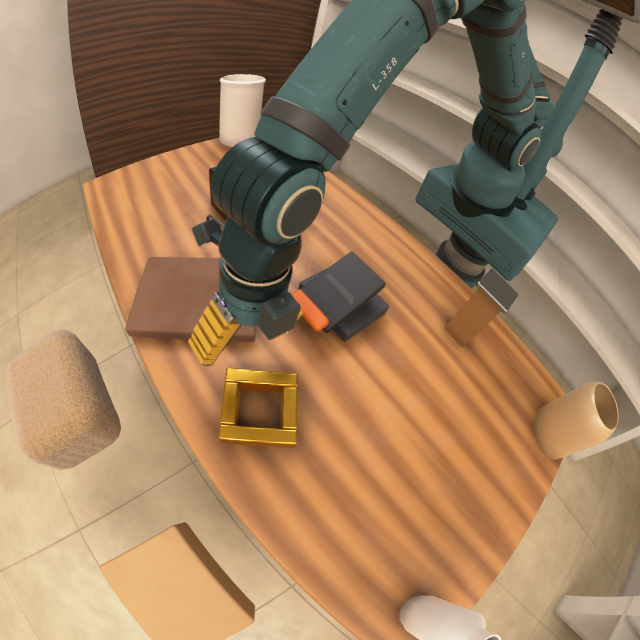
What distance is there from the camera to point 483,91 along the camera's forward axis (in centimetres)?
32.0

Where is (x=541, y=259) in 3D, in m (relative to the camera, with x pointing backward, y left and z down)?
(-1.182, -1.067, -0.291)

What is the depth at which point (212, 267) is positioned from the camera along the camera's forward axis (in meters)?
0.475

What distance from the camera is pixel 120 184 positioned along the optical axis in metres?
0.601

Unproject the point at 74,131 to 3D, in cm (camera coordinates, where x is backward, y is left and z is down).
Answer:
(-156.9, 199.8, -153.4)

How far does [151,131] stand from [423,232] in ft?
6.176

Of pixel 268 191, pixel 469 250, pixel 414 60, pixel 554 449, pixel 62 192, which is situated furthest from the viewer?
pixel 62 192

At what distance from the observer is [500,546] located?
0.314 meters

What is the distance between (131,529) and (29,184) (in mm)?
2702

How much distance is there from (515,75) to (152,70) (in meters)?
1.660

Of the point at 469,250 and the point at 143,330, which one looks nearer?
the point at 143,330

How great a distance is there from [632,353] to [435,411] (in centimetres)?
157.8

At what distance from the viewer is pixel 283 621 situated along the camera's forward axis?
27.90 inches

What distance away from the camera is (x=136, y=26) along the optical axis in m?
0.765

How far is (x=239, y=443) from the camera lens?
1.132 ft

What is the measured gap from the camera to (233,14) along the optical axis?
1.001 m

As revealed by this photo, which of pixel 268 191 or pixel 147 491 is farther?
pixel 147 491

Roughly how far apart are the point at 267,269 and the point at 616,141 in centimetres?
172.1

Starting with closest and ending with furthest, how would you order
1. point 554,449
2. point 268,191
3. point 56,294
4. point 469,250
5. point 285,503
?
point 268,191 < point 285,503 < point 554,449 < point 469,250 < point 56,294

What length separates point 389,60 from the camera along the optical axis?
0.508 feet

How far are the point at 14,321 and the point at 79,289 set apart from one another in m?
0.475

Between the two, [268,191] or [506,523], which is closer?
[268,191]

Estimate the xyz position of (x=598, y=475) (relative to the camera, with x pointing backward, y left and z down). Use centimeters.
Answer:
(-118.5, -178.1, 99.5)
